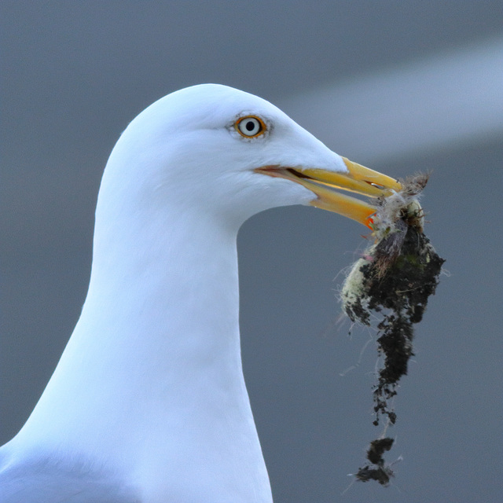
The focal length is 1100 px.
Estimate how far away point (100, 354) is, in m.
0.444
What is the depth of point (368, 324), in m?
0.483
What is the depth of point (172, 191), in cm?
45.1
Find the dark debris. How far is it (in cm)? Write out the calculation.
Pixel: (393, 300)
Edge pixels: (374, 479), (405, 182)
Apparent size = √((405 − 374)² + (479 − 182)²) = 299 px
Physical size ≈ 13.0 cm
Distance from the camera = focal length × physical size / apparent size = 1100 × 13.0 / 299 = 47.8 cm
